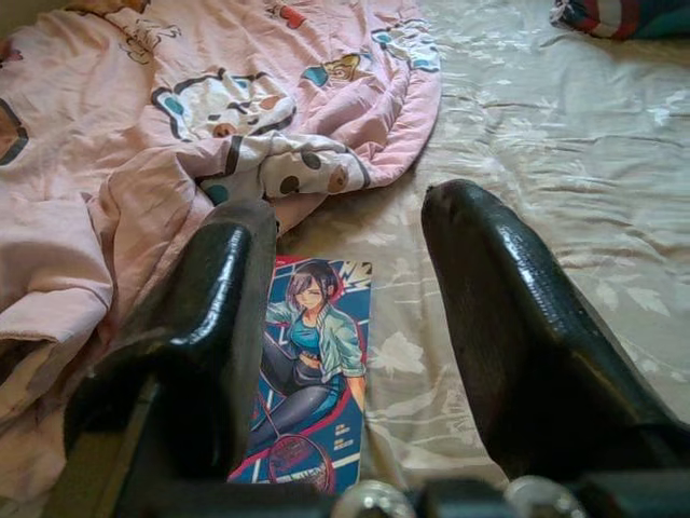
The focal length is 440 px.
the surface at [486, 178]–the surface at [449, 298] distance: 50 centimeters.
line length the surface at [423, 400] to the surface at [61, 408]: 27 centimeters.
est. distance the surface at [86, 349] to the surface at [23, 113]: 38 centimeters.
farther from viewpoint the surface at [423, 400] vs the surface at [31, 172]: The surface at [31, 172].
range to the surface at [23, 113]: 52 centimeters.
the surface at [86, 349] range from camera: 32 centimeters.
the surface at [486, 178] camera distance: 55 centimeters.
